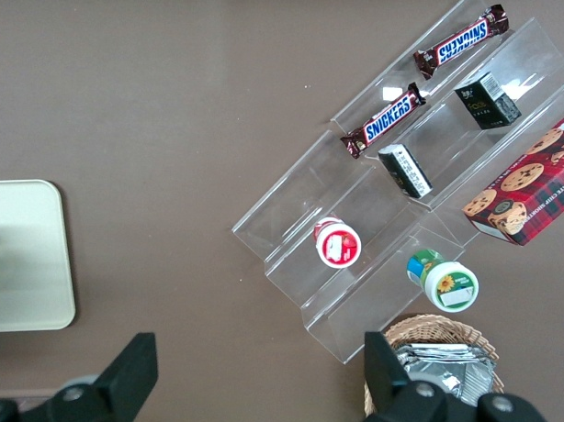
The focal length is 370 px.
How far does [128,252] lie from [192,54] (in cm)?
34.0

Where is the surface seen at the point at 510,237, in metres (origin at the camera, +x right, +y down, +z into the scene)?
(0.226, 0.026, 0.361)

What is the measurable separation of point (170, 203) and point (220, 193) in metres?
0.09

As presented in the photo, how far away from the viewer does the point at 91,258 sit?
24.33 inches

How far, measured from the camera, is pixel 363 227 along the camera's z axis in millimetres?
608

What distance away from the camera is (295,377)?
653 millimetres

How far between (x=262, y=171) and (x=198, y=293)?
236 millimetres

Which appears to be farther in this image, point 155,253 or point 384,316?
point 155,253

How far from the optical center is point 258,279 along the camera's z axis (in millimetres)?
626

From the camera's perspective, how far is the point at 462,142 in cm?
58.8

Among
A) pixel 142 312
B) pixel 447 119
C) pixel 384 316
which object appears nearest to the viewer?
pixel 384 316

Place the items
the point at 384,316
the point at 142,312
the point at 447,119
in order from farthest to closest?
the point at 142,312
the point at 447,119
the point at 384,316

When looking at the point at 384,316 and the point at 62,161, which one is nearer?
the point at 384,316

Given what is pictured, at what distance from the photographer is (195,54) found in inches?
22.59

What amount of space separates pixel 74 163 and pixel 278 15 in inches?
15.80

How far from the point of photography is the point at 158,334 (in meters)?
0.63

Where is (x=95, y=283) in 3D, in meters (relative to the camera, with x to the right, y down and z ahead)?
(-0.316, 0.124, 0.624)

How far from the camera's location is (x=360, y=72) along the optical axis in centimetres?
58.0

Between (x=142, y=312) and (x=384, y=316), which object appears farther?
(x=142, y=312)

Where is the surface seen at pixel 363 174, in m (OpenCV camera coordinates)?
(0.134, -0.060, 0.598)

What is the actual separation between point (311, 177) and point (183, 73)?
26.2cm

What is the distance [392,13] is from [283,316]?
527mm

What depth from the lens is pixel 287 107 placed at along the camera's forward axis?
586mm
